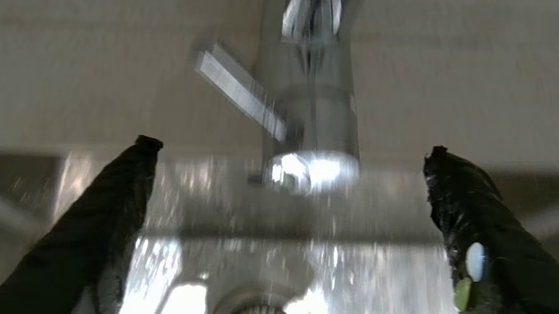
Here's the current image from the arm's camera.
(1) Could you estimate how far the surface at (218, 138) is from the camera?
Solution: Roughly 25.6 cm.
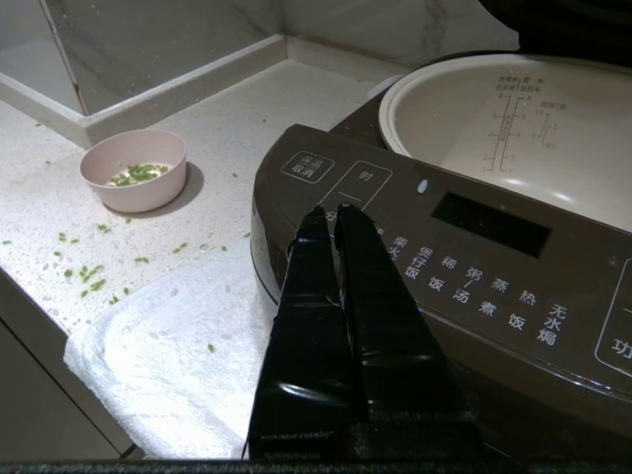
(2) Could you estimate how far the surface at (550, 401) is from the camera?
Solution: Roughly 12.4 cm.
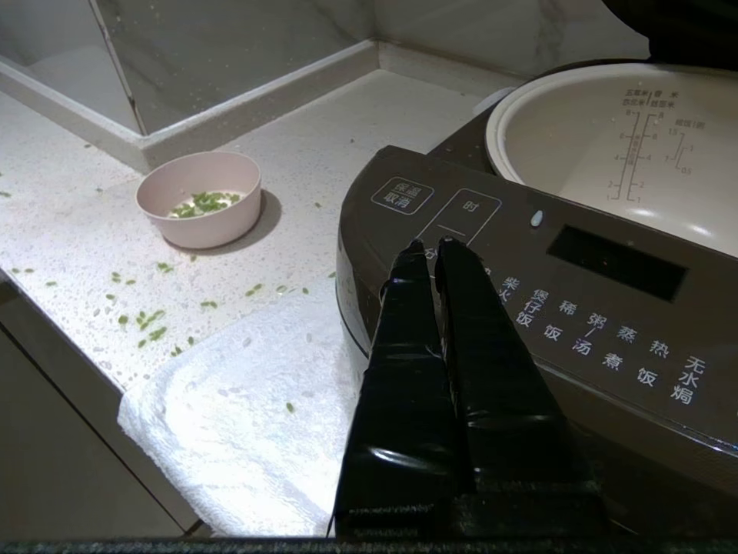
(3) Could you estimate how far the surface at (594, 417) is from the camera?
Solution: Roughly 12.9 cm.
